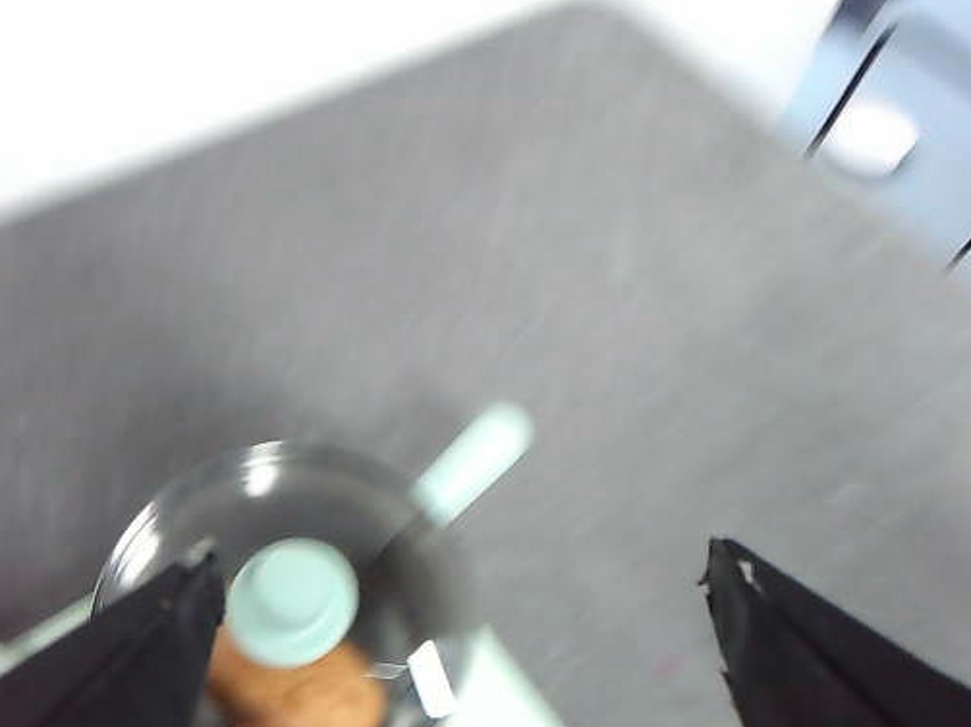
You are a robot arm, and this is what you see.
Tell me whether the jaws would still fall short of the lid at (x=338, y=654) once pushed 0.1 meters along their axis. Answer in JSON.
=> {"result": true}
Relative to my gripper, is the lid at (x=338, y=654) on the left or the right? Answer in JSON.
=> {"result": "left"}
